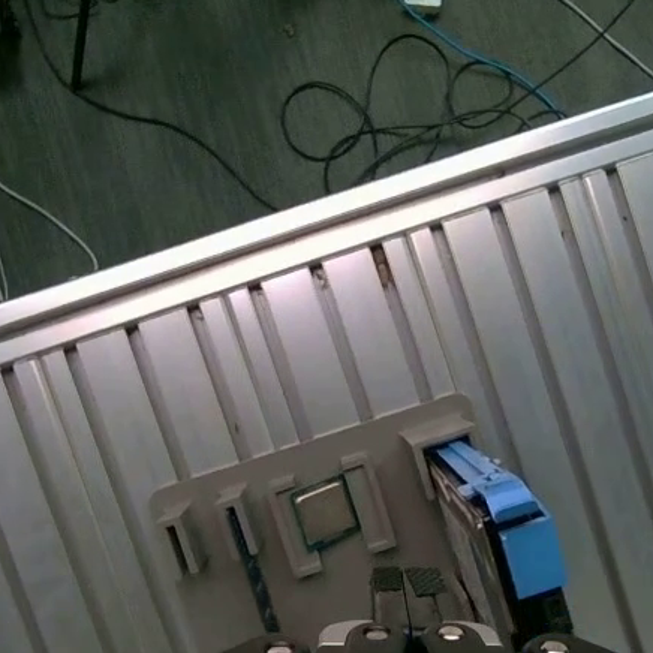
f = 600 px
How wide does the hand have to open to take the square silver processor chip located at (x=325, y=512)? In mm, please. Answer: 33 mm
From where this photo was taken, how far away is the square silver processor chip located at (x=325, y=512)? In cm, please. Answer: 35.8 cm
